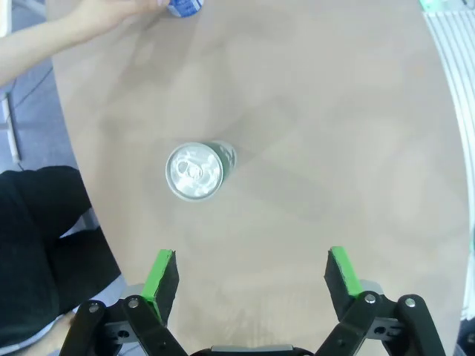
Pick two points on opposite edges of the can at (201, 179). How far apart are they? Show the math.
True size ≈ 5.0 cm
Edges: (201, 142), (201, 200)
Apparent size = 200 − 142 = 58 px
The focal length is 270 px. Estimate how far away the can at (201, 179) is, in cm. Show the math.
Depth = focal length × true size / apparent size = 270 × 5.0 / 58 = 23.3 cm
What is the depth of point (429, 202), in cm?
33.8
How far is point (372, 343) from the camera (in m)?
0.394
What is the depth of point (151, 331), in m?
0.079
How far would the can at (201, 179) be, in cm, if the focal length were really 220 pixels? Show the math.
Depth = focal length × true size / apparent size = 220 × 5.0 / 58 = 19.0 cm
